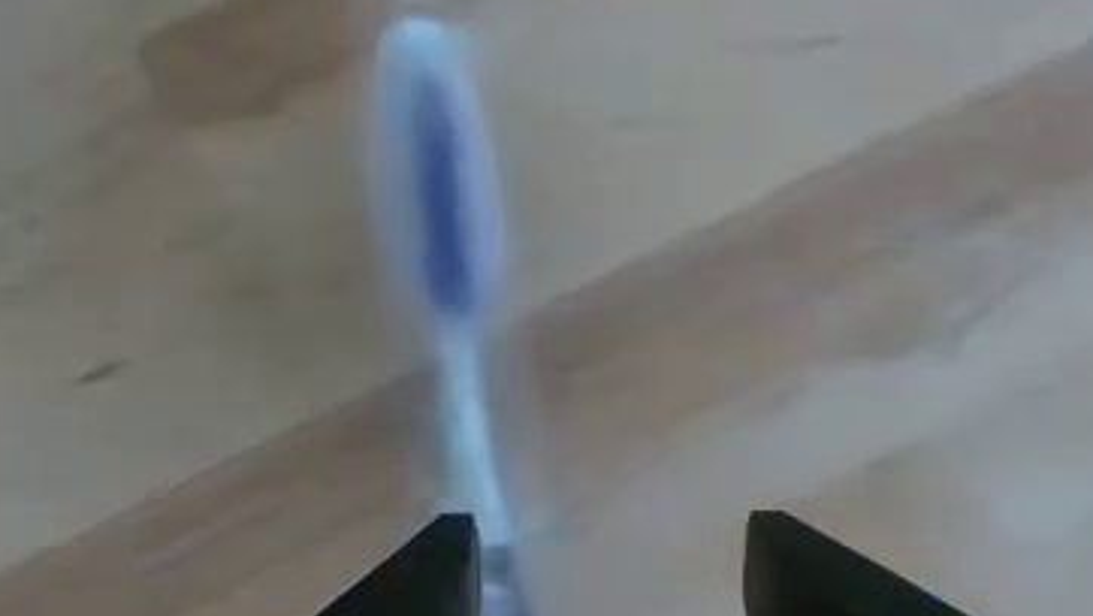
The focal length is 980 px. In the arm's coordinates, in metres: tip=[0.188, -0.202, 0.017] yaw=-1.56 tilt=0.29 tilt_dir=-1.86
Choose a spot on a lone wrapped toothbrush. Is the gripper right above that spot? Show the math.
Lone wrapped toothbrush: at (445, 276)
Spot straight below the gripper: (542, 447)
Gap right in the image: about -0.012 m
Gap up in the image: about 0.024 m
Image right, in the arm's axes = (cos(yaw), sin(yaw)) = (cos(-1.56), sin(-1.56)) = (0.011, -1.000)
Image up, in the arm's axes = (-sin(yaw), cos(yaw)) = (1.000, 0.011)
Move = gap right * image right + gap up * image up = -0.012 * (0.011, -1.000) + 0.024 * (1.000, 0.011) = (0.024, 0.012) m
Goal = tip + move = (0.188, -0.202) + (0.024, 0.012) = (0.212, -0.190) m
Length of the move = sqrt(0.024^2 + 0.012^2) = 0.027 m
Lined up (within 0.02 m)? 0.027 >= 0.02, so no
